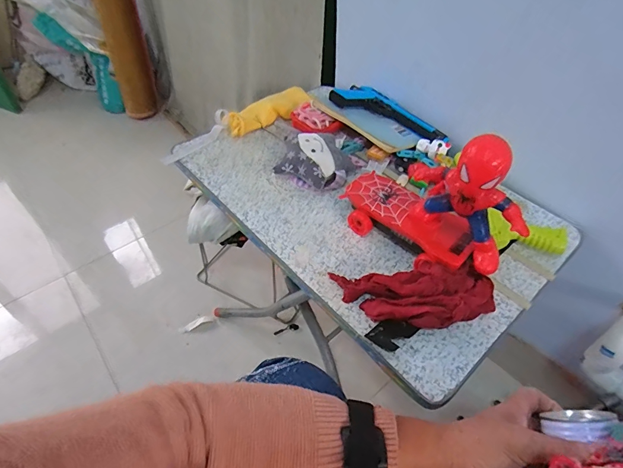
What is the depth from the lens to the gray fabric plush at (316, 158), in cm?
64.9
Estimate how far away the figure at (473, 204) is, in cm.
44.8
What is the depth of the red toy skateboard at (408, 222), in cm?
55.0
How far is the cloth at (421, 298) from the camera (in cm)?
48.5
